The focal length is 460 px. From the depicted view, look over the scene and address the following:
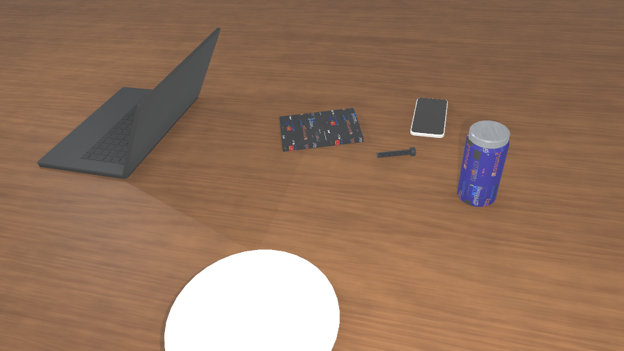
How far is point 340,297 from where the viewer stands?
68.6 centimetres

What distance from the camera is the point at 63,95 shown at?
1.231m

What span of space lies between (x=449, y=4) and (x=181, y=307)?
1304mm

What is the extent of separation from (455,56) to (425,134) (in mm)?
389

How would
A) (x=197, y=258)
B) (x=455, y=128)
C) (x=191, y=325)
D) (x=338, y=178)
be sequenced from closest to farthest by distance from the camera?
(x=191, y=325) → (x=197, y=258) → (x=338, y=178) → (x=455, y=128)

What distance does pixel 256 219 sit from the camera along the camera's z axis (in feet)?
2.701

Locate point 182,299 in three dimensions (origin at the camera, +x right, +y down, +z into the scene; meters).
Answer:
(-0.191, 0.183, 0.681)

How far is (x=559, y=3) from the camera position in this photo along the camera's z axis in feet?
4.784

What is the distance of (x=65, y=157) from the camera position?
3.255ft

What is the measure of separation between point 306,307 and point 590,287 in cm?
41.2

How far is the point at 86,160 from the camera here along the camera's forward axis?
3.205 feet

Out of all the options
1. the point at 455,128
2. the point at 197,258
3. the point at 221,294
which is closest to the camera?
the point at 221,294

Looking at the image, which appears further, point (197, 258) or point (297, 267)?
point (197, 258)

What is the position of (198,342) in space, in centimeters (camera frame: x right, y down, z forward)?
(-15.7, 23.0, 63.8)

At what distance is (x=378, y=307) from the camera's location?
0.667 metres

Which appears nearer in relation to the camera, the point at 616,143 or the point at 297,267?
the point at 297,267

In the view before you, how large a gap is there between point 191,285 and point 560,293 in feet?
1.773

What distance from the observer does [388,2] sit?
157.3 centimetres

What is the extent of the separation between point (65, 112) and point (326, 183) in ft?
2.383

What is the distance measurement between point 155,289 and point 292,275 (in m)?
0.215

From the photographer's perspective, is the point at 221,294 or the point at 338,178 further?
the point at 338,178

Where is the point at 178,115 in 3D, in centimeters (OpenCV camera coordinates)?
(-31.0, -14.0, 107.5)

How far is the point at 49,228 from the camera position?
0.843 metres
